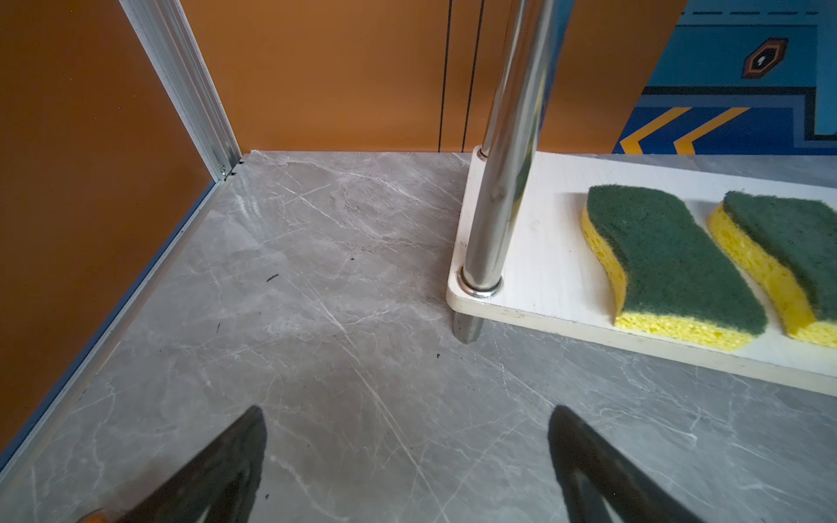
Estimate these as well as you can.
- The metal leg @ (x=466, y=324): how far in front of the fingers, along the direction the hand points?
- 11.6cm
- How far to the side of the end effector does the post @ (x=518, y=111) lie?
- 4.6cm to the right
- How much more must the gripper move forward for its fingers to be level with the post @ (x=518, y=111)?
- 6.6cm
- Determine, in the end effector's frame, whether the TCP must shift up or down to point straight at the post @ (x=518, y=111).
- up
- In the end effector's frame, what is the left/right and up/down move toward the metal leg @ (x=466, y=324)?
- 4.7cm to the right, 5.6cm down
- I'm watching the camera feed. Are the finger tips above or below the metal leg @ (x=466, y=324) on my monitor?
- below
